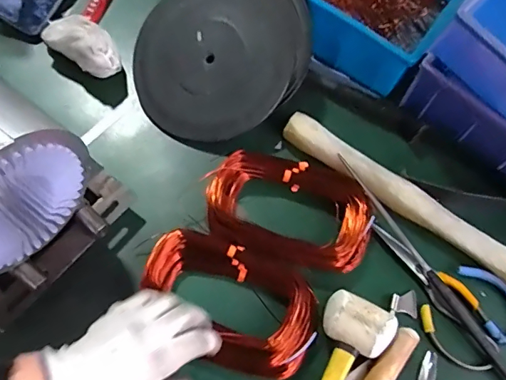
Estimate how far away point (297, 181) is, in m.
0.48
